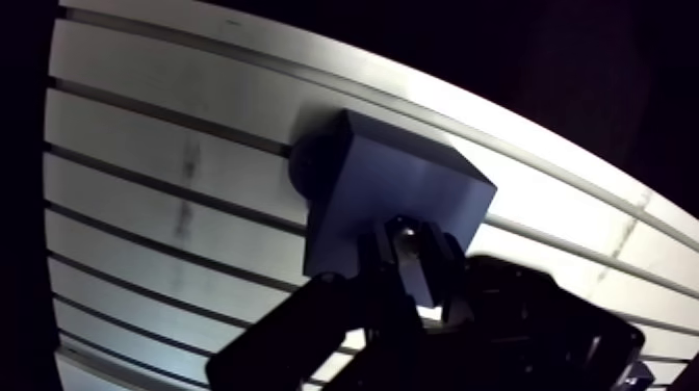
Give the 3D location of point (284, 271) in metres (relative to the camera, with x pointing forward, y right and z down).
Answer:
(0.283, -0.036, 0.052)

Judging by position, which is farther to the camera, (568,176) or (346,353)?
(346,353)

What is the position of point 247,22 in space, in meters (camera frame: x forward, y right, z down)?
(0.211, -0.050, -0.102)

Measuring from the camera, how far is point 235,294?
29.2 centimetres

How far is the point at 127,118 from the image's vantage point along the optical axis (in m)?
0.23

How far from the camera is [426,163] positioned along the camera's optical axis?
0.575 feet

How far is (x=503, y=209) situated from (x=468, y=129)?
2.54 inches

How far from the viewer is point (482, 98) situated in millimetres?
231

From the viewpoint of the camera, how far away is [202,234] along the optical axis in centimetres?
27.0

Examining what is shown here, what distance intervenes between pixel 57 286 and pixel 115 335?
0.235 ft

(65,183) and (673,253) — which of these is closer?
(65,183)

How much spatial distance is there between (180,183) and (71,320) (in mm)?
207

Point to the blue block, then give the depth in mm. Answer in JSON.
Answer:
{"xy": [395, 172], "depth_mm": 176}

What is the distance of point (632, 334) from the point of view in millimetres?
89

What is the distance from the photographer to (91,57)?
21.4cm

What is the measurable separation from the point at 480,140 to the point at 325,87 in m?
0.11

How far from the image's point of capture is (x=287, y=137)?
241 mm

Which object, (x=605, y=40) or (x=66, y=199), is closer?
(x=66, y=199)
